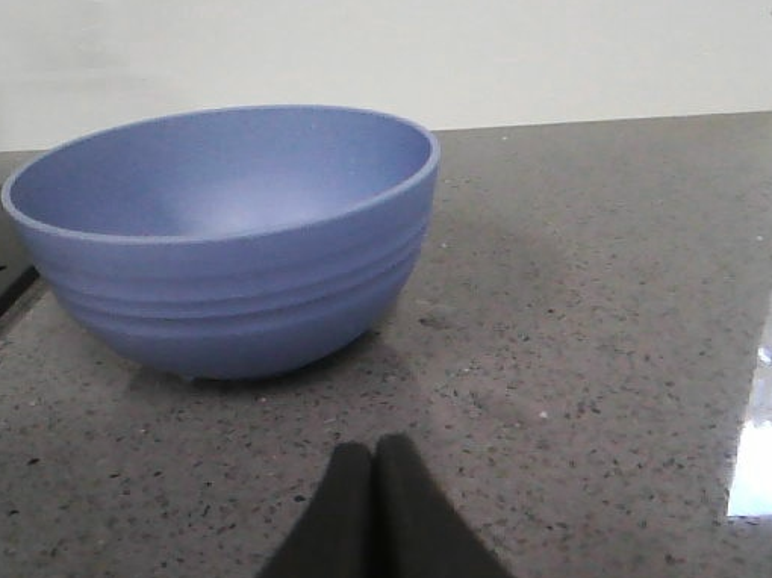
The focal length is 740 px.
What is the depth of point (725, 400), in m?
0.244
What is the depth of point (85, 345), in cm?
29.8
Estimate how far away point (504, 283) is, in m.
0.325
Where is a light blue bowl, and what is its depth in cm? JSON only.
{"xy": [226, 244], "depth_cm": 19.7}
